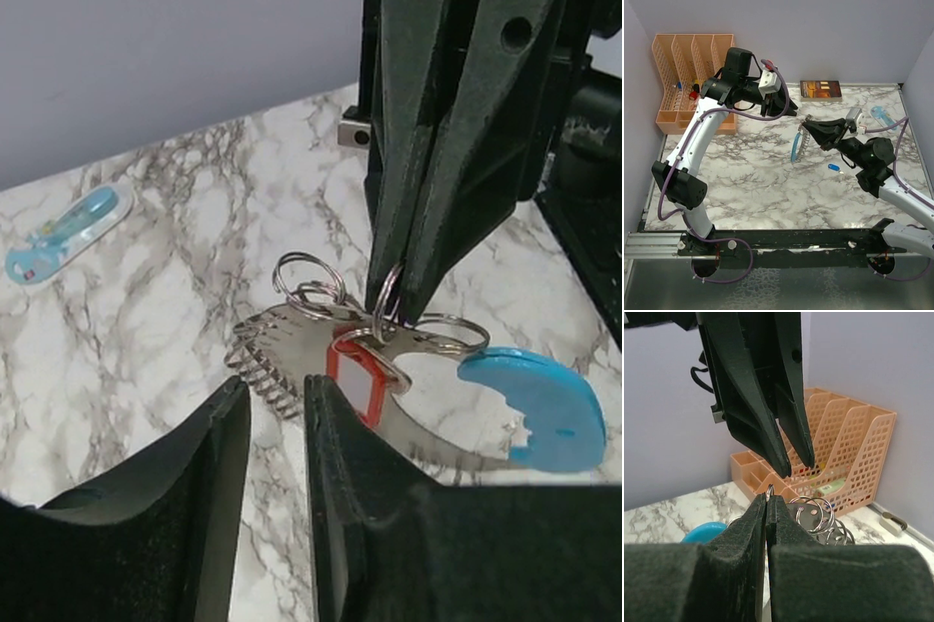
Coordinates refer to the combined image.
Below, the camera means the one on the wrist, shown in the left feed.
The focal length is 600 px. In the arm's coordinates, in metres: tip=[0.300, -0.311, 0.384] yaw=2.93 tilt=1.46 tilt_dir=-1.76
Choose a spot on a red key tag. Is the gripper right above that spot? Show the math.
Red key tag: at (356, 377)
Where the gripper would land: (388, 599)
Error right in the picture ≈ 0.017 m (as if seen from straight overhead; perspective puts the point's pixel left of the landing spot)
Error up in the picture ≈ 0.017 m
Picture right, in the arm's axes = (cos(yaw), sin(yaw)) = (cos(2.93), sin(2.93)) = (-0.978, 0.210)
Picture up, in the arm's axes = (-sin(yaw), cos(yaw)) = (-0.210, -0.978)
Move = error right * picture right + error up * picture up = 0.017 * (-0.978, 0.210) + 0.017 * (-0.210, -0.978) = (-0.020, -0.013) m
Target = tip + move = (0.300, -0.311) + (-0.020, -0.013) = (0.280, -0.324) m
Length of the move = sqrt((-0.020)^2 + (-0.013)^2) = 0.024 m
Lined up (within 0.02 m)? 0.024 >= 0.02, so no
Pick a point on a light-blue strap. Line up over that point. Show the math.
Light-blue strap: at (536, 407)
Where the gripper would land: (388, 599)
Error right in the picture ≈ 0.073 m
Error up in the picture ≈ 0.016 m
Picture right, in the arm's axes = (cos(yaw), sin(yaw)) = (cos(2.93), sin(2.93)) = (-0.978, 0.210)
Picture up, in the arm's axes = (-sin(yaw), cos(yaw)) = (-0.210, -0.978)
Move = error right * picture right + error up * picture up = 0.073 * (-0.978, 0.210) + 0.016 * (-0.210, -0.978) = (-0.075, 0.000) m
Target = tip + move = (0.300, -0.311) + (-0.075, 0.000) = (0.225, -0.311) m
Length of the move = sqrt((-0.075)^2 + 0.000^2) = 0.075 m
Lined up before moving (within 0.02 m)? 0.075 >= 0.02, so no
